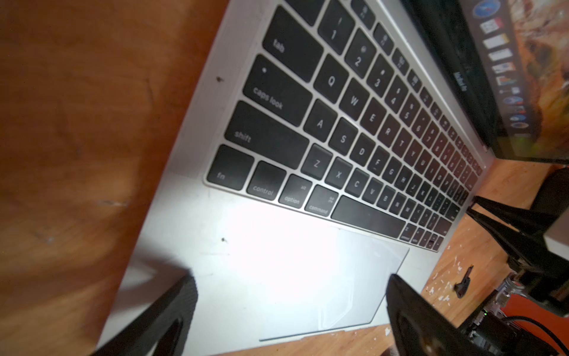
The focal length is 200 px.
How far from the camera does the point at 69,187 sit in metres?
0.069

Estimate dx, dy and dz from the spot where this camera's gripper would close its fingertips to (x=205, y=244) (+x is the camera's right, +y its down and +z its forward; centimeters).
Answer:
(-4.0, -1.8, 0.1)

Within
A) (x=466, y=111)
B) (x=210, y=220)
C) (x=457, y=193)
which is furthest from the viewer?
(x=457, y=193)

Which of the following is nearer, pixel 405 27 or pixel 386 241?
pixel 405 27

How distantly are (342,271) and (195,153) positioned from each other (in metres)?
0.138

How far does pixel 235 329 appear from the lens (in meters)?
0.123

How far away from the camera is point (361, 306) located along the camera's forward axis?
19.2 cm

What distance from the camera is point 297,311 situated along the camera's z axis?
0.147 m

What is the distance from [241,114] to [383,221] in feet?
0.454

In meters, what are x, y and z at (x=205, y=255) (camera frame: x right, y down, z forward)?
(-0.040, 0.038, 0.098)

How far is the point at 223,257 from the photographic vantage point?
0.337ft

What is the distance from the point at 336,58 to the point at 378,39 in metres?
0.029

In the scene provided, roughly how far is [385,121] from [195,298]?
0.459 ft

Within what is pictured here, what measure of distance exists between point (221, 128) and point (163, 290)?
0.077m

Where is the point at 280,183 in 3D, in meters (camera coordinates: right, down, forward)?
(-0.004, 0.005, 0.104)

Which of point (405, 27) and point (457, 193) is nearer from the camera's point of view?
point (405, 27)

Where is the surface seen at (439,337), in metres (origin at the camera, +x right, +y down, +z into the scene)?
(0.049, 0.050, 0.064)

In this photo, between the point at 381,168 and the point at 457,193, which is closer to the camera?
the point at 381,168

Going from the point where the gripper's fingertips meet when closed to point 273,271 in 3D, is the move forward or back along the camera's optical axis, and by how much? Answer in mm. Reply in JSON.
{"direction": "forward", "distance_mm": 27}

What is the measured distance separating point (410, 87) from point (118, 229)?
169 millimetres

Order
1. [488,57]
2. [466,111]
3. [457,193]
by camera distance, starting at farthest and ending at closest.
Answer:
[457,193]
[466,111]
[488,57]

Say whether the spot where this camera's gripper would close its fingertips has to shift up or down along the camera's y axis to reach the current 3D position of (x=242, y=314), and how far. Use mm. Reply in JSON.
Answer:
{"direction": "down", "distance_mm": 31}

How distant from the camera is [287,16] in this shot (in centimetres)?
8.0

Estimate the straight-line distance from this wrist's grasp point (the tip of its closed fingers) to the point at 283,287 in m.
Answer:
0.041

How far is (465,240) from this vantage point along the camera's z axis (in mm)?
291

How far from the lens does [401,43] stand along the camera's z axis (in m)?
0.112

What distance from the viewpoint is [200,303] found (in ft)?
0.345
